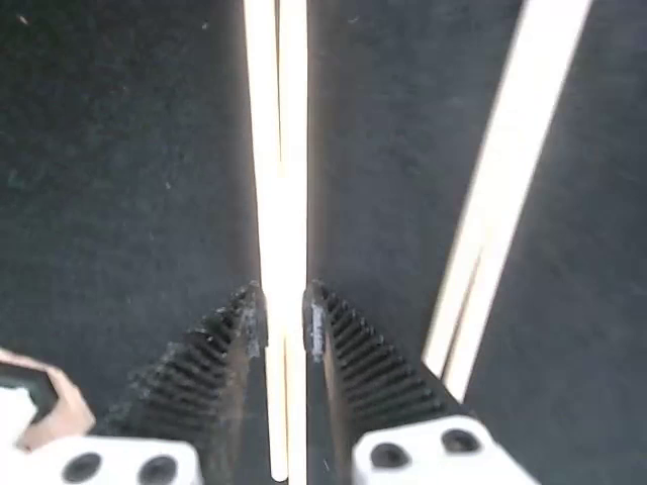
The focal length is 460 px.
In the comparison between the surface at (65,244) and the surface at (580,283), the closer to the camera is the surface at (65,244).
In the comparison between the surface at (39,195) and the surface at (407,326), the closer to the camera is the surface at (39,195).
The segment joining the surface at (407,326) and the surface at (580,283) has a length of 6 cm.
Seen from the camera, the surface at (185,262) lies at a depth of 14 cm.
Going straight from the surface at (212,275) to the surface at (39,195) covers 5 cm.
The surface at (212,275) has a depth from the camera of 14 cm.
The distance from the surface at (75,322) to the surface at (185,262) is 4 cm.
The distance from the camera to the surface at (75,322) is 14 cm.
